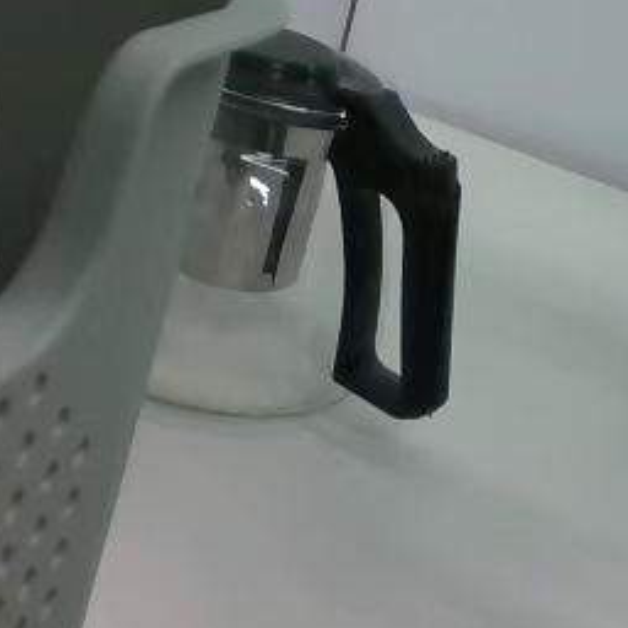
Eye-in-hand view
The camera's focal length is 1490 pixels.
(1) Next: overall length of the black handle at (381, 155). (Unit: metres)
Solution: ~0.109 m
